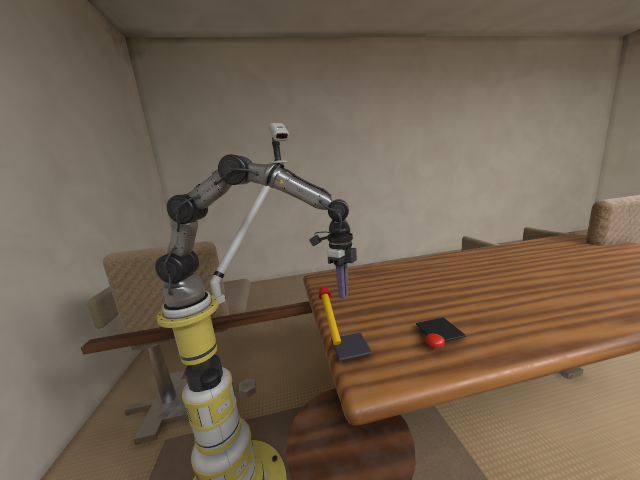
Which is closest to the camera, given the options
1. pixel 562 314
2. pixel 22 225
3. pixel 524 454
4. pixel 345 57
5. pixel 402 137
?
pixel 562 314

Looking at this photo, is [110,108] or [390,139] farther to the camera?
[390,139]

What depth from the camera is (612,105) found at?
12.061 ft

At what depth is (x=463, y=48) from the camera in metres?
3.101

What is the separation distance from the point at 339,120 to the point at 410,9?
1.204m

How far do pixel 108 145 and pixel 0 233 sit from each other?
114.5 centimetres

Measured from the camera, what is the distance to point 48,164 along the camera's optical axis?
141.9 cm

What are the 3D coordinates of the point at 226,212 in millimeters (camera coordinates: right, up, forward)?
(-1141, 336, 3010)

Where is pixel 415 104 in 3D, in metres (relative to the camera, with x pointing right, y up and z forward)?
(1.218, 1.728, 3.145)

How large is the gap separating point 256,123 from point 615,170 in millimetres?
5297

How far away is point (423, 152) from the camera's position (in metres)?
3.305

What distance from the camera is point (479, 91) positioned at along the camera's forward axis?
326.2cm

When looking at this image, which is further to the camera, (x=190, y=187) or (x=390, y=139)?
(x=390, y=139)

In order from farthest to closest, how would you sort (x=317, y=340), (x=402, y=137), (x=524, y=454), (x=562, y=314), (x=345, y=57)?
(x=402, y=137)
(x=345, y=57)
(x=317, y=340)
(x=524, y=454)
(x=562, y=314)

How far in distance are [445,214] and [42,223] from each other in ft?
13.167

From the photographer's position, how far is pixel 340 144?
308.2cm

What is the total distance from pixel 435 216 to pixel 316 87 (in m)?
2.331

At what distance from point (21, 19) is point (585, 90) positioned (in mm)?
5971

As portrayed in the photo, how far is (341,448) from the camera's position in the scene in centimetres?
49.3

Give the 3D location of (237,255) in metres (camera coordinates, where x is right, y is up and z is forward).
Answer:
(-1.053, -0.198, 3.150)

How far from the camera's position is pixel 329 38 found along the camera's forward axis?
280.2 centimetres

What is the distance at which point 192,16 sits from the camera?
226.0cm

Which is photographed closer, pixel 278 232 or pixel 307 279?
pixel 307 279
